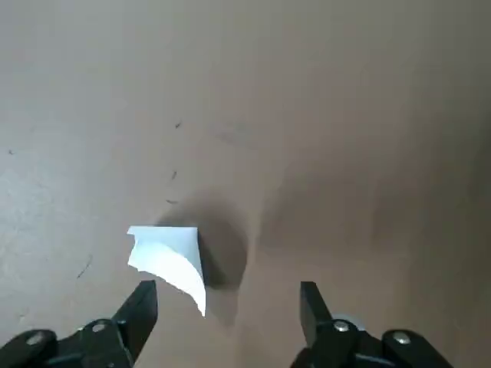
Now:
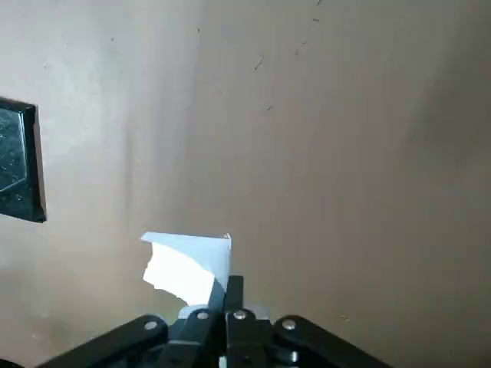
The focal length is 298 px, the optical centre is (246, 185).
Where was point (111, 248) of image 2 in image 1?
out of view
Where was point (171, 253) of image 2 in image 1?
moved
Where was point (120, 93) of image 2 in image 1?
out of view
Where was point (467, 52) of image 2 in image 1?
[412, 242]
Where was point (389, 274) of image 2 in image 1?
out of view
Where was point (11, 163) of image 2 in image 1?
out of view
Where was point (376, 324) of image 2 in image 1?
out of view
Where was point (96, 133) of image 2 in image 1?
out of view
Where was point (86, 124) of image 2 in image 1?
out of view
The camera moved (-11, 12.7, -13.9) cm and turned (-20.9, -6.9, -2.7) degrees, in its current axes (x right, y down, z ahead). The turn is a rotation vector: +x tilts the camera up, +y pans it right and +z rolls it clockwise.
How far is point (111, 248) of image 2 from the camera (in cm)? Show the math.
Same point in image 1: out of view, so can't triangulate
Depth by eye ≈ 53.4 cm
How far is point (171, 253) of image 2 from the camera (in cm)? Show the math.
Same point in image 1: it moved, so can't triangulate
Depth by eye ≈ 16.3 cm
